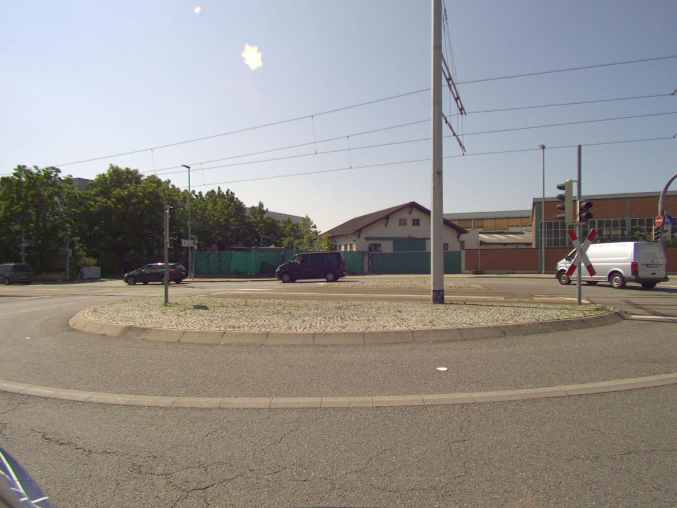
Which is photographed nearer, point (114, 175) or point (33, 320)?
point (33, 320)

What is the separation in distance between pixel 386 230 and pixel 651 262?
102 ft

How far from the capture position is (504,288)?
63.2 ft

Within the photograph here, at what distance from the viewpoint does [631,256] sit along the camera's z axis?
1724 centimetres

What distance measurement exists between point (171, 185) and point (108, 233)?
13.0 meters

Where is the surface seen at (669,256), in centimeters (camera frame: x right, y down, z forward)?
(1335, 10, 1697)

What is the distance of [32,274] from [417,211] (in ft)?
122

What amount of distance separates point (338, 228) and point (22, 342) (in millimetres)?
53921

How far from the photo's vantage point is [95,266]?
1857 inches

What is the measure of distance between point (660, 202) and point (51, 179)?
5256 centimetres

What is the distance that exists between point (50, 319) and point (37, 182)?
38.2 m

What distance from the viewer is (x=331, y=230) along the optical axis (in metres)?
65.1

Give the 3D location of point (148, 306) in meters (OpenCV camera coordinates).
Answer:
(-5.22, 1.41, 11.63)

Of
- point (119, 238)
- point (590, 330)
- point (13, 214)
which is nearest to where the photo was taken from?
point (590, 330)

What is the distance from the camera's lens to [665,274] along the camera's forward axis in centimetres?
1693

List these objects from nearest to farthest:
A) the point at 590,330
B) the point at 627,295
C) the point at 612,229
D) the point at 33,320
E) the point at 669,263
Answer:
the point at 590,330 < the point at 33,320 < the point at 627,295 < the point at 669,263 < the point at 612,229

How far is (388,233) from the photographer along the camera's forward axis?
46931mm

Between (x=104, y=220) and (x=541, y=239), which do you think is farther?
(x=104, y=220)

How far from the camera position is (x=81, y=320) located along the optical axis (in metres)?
8.98

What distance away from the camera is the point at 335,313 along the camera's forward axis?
8.97 meters

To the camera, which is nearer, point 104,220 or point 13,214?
point 13,214

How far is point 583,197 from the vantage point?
104 ft

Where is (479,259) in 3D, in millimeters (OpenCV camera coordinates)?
(10982, 413, 32740)
